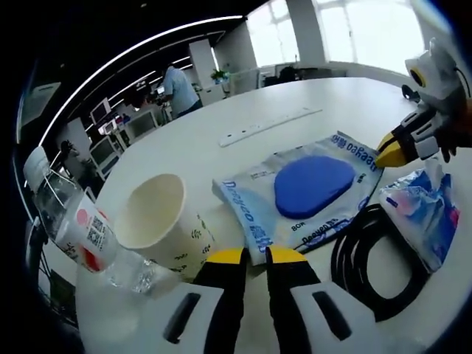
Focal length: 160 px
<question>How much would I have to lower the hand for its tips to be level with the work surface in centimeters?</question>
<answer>1.8</answer>
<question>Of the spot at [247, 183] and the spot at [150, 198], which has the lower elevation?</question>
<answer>spot at [247, 183]</answer>
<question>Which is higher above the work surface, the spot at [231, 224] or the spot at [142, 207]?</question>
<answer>spot at [142, 207]</answer>
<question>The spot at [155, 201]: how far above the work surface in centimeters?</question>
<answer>6.5</answer>
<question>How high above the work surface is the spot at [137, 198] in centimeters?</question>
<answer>7.6</answer>
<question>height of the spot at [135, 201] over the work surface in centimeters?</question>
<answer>7.5</answer>
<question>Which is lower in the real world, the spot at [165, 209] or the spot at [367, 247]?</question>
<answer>spot at [367, 247]</answer>
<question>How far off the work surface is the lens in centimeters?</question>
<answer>13.5</answer>
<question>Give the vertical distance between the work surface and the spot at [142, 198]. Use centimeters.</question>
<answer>7.3</answer>
